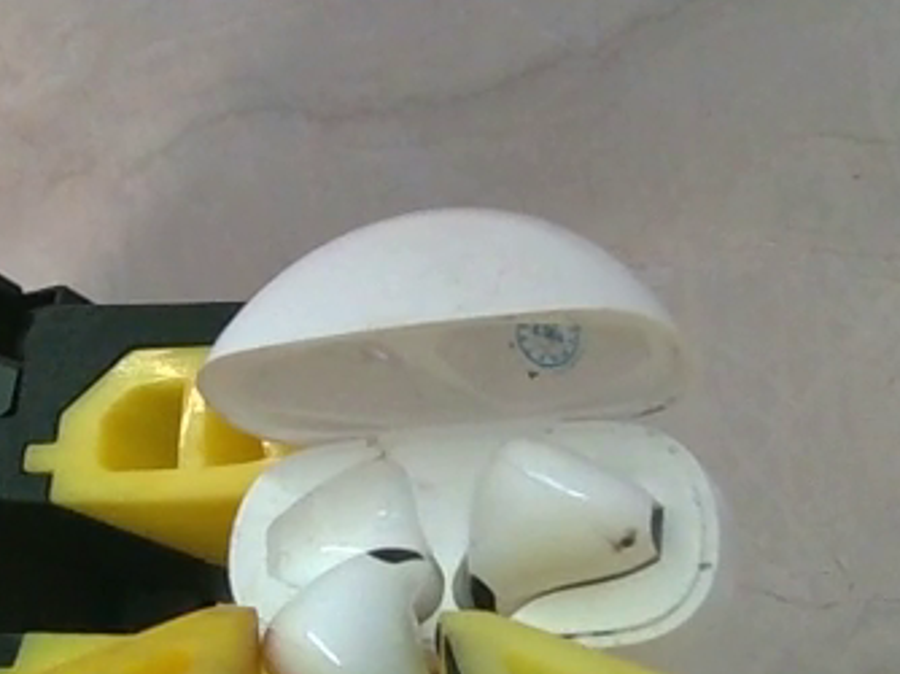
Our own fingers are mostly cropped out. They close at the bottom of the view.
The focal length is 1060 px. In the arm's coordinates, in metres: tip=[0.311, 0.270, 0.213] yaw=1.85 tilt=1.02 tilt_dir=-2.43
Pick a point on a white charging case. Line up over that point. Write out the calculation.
White charging case: pixel (427, 341)
Going straight down, the gripper lands at: (349, 664)
Error right in the image ≈ 0.011 m
Error up in the image ≈ 0.027 m
Image right, in the arm's axes = (cos(yaw), sin(yaw)) = (cos(1.85), sin(1.85)) = (-0.276, 0.961)
Image up, in the arm's axes = (-sin(yaw), cos(yaw)) = (-0.961, -0.276)
Move = error right · image right + error up · image up = 0.011 · (-0.276, 0.961) + 0.027 · (-0.961, -0.276) = (-0.029, 0.003) m
Goal = tip + move = (0.311, 0.270) + (-0.029, 0.003) = (0.282, 0.273) m
Distance to move = √((-0.029)² + 0.003²) = 0.029 m
Lined up already (within 0.02 m)? 0.029 ≥ 0.02, so no
